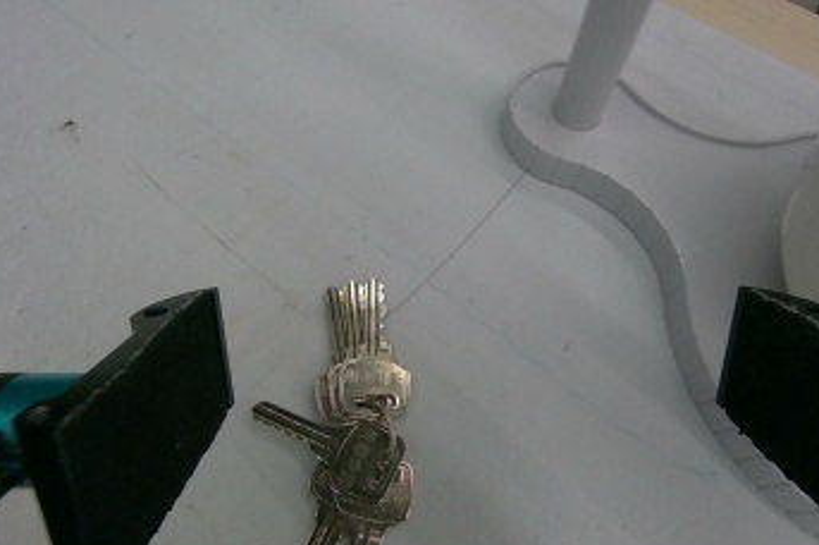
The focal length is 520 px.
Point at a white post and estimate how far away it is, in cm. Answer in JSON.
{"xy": [588, 82], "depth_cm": 19.6}
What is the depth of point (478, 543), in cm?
16.0
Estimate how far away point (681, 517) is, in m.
0.165
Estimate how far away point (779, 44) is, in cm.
26.1
